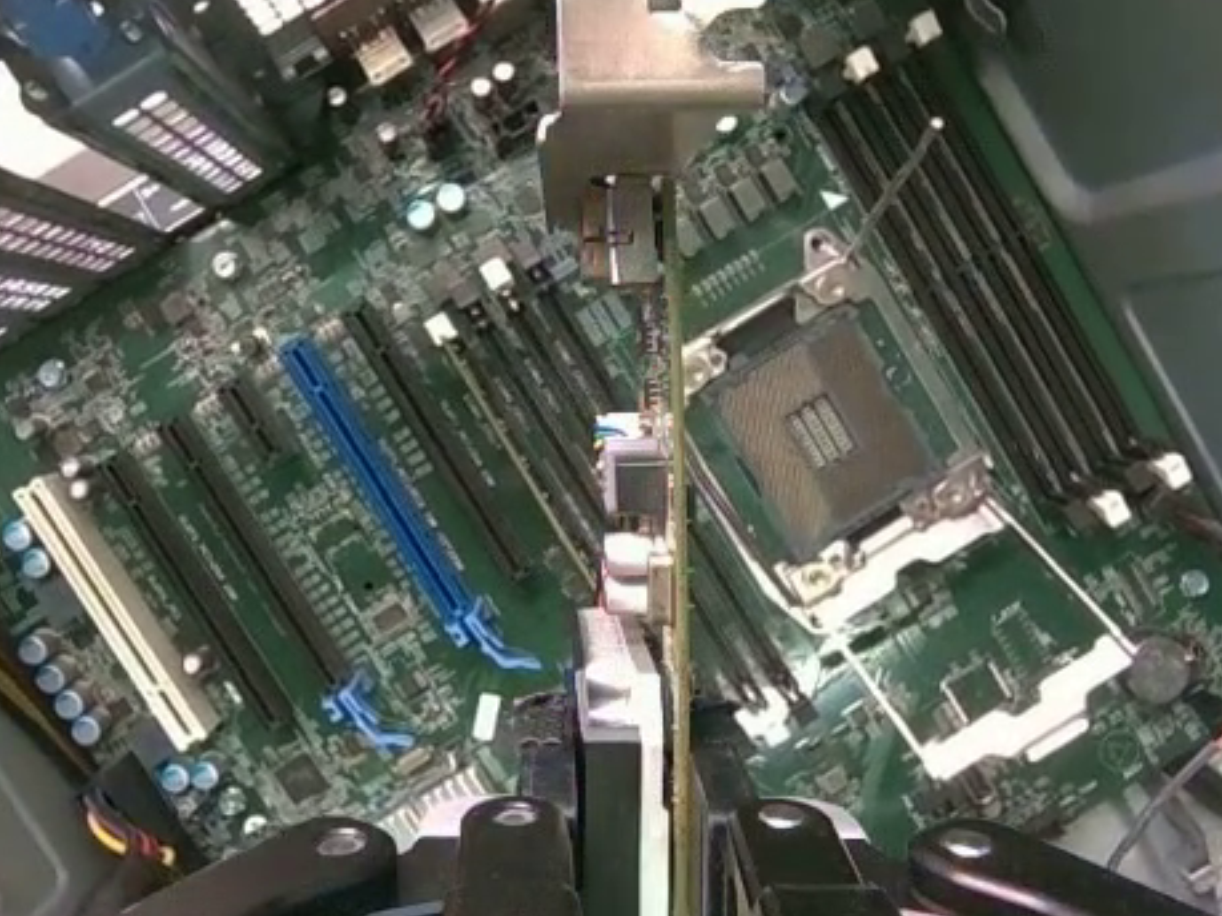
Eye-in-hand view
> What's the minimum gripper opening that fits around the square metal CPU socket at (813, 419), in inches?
It measures about 1.8 inches.
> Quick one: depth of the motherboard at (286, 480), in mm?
It's 301 millimetres away.
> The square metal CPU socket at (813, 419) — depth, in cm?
I'd estimate 30.4 centimetres.
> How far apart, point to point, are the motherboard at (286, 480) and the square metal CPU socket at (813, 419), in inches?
approx 6.0 inches
